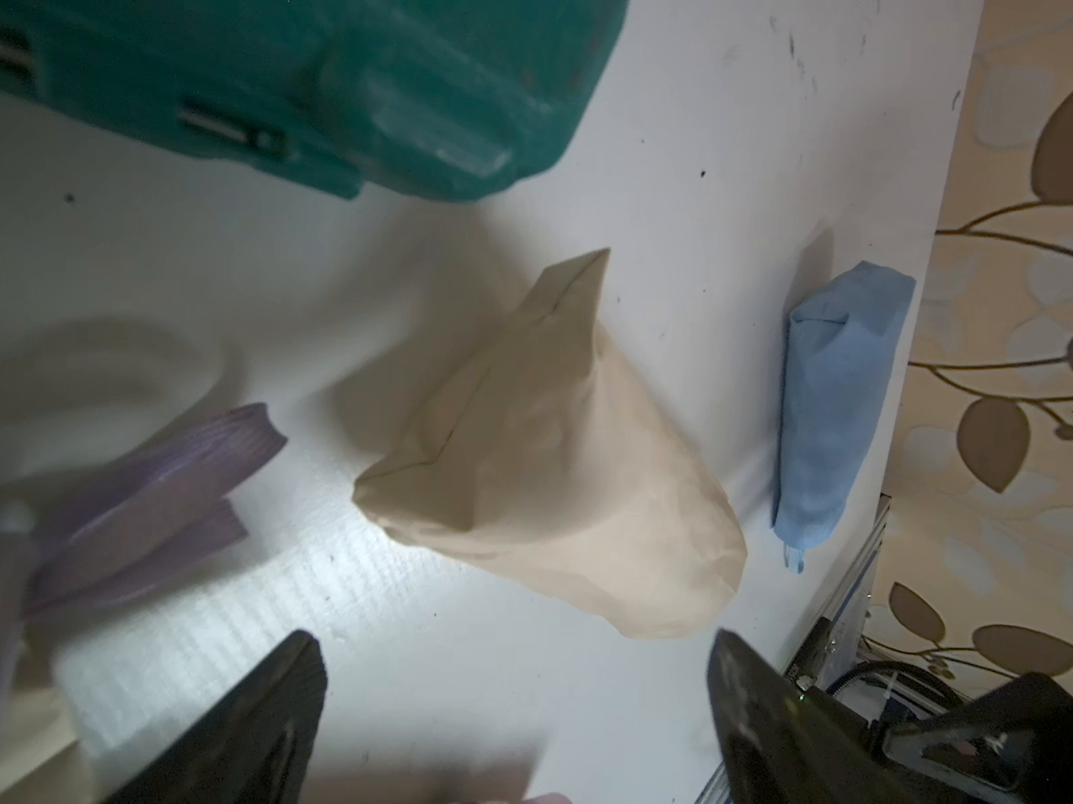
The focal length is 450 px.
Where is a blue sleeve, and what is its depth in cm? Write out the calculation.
Location: (839, 405)
Endpoints: (784, 543), (862, 262)
Size in pixels = sqrt((862 - 784)^2 + (543 - 262)^2) = 292 px
Physical size ≈ 17.7 cm
Distance = focal length * physical size / size in pixels = 450 * 17.7 / 292 = 27.3 cm
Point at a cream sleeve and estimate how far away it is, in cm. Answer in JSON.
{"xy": [556, 474], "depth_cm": 9.8}
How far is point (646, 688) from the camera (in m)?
0.257
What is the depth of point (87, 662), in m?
0.089
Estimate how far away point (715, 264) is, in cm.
19.5
